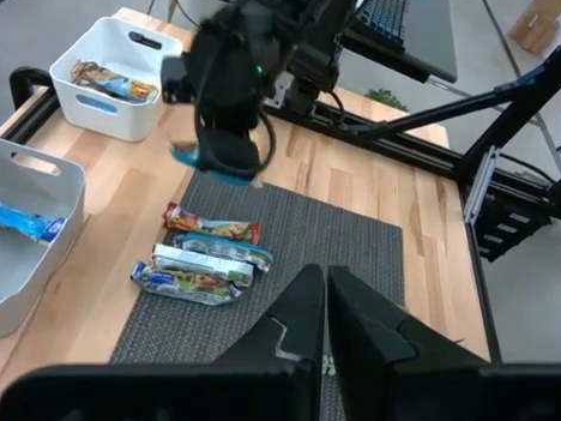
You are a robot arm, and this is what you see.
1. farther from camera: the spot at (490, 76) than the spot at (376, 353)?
Yes
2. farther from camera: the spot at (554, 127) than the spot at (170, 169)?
Yes
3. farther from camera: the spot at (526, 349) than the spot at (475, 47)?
No
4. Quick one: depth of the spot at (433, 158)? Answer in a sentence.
Measured from the camera, the spot at (433, 158) is 0.8 meters away.
